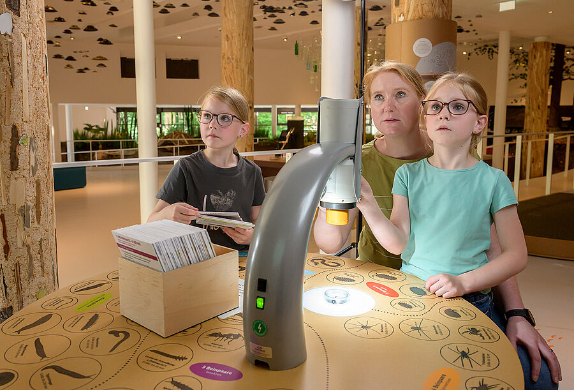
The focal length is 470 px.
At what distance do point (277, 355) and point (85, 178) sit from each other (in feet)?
30.1

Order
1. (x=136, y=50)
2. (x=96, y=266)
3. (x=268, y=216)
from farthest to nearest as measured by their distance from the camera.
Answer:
(x=136, y=50)
(x=96, y=266)
(x=268, y=216)

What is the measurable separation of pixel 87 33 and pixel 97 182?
11.4ft

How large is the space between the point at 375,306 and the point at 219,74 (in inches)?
492

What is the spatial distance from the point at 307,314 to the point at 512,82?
1340cm

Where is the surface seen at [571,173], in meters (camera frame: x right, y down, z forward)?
(4.18, -0.31, 6.96)

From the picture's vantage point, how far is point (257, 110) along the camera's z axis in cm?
1434

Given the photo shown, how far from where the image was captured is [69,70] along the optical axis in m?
11.6

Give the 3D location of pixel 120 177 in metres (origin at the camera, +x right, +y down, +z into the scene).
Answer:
(-3.68, -0.38, 10.45)

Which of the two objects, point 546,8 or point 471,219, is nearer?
point 471,219

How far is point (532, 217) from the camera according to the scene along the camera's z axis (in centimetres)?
474

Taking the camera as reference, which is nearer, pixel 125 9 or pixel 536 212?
pixel 536 212

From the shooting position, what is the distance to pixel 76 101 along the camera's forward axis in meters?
11.8

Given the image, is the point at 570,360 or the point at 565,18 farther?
the point at 565,18

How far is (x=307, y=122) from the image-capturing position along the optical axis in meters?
14.5

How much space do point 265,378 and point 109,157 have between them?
12.0 meters

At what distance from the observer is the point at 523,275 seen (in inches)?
149

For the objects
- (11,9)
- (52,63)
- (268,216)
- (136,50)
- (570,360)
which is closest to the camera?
(268,216)

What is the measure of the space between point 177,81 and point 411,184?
1209 centimetres

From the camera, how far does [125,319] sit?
3.49ft

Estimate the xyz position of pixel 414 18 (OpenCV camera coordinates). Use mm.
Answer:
(751, -1034, 2785)

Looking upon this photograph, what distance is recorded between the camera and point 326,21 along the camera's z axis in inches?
99.0

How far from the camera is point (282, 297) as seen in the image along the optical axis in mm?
813
